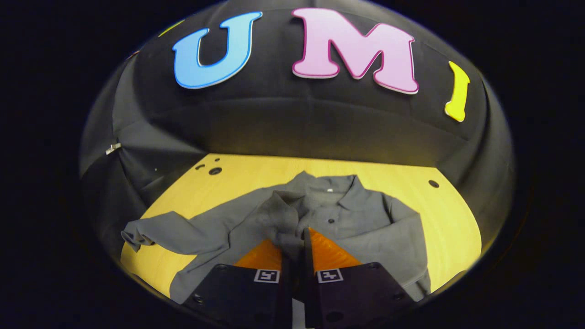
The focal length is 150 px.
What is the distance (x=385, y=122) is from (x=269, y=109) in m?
0.360

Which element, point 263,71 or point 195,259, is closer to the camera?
point 195,259

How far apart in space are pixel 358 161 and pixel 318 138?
197 mm

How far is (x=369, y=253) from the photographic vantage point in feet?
0.665

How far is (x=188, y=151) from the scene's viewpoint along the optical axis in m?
0.557

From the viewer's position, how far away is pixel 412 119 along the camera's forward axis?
1.101ft

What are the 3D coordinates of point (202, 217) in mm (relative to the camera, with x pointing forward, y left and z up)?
(285, 218, -133)

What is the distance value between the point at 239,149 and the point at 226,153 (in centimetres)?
8.2

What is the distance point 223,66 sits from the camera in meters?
0.269

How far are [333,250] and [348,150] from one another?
45.1 cm

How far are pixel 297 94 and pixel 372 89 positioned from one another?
210 millimetres

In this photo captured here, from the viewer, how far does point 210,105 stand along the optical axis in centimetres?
38.2

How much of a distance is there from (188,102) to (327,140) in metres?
0.516

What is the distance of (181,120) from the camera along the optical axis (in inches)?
16.70

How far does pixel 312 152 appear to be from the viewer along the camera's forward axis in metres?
0.522

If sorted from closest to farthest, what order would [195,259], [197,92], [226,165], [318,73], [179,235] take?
[195,259]
[179,235]
[318,73]
[197,92]
[226,165]

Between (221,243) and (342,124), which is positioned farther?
(342,124)

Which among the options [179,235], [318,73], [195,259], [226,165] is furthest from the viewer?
[226,165]

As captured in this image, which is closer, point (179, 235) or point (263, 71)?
point (179, 235)

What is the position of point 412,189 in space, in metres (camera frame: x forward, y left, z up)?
(0.377, -0.405, -0.081)

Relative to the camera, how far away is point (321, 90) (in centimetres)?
33.3

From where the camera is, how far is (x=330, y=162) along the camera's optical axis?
53.1 centimetres

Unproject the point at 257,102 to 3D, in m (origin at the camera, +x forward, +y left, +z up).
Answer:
(0.374, 0.105, 0.217)
